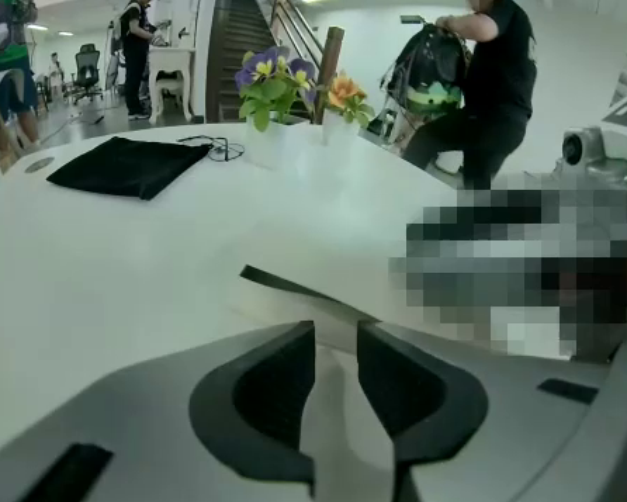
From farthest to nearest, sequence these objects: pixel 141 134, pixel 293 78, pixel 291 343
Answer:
pixel 141 134
pixel 293 78
pixel 291 343

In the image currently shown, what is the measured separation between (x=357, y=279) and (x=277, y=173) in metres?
0.186

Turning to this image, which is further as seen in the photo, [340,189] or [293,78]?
[340,189]

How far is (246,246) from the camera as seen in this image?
17.6 cm

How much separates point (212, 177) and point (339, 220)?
164 millimetres

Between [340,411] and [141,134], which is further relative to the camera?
[141,134]

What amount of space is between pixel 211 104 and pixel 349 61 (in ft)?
8.444

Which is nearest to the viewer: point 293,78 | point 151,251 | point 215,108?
point 151,251

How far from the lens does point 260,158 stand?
0.889 feet

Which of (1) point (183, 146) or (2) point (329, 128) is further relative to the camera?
(2) point (329, 128)

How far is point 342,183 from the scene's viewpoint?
0.945ft

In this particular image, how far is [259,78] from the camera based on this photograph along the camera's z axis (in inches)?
7.18

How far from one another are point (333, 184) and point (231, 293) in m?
0.199

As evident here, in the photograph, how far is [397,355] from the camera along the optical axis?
77mm

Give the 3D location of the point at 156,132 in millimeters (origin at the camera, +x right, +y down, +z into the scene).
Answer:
(-309, -214, 323)

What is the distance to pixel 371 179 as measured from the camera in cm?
31.9

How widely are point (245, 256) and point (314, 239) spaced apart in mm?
63

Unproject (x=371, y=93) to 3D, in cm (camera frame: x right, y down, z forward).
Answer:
(89.5, -246.4, 268.7)

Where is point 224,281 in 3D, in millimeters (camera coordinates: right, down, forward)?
(-63, 23, 149)

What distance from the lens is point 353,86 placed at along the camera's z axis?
0.303 metres

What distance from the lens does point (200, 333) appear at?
121mm

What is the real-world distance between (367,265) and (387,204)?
123 mm

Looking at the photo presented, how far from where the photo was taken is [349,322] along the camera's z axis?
0.142 metres
